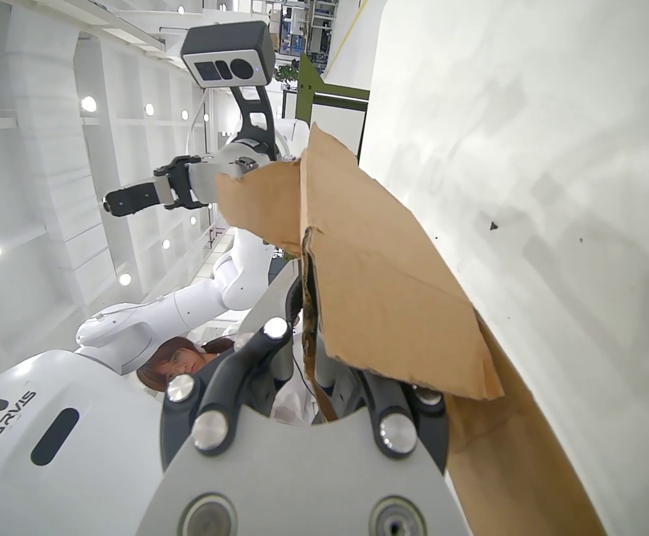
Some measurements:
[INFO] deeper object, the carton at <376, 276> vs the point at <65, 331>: the point at <65, 331>
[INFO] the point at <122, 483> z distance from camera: 27 cm
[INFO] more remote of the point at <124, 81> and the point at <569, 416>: the point at <124, 81>
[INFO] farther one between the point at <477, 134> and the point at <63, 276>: the point at <63, 276>
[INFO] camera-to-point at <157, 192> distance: 20 cm
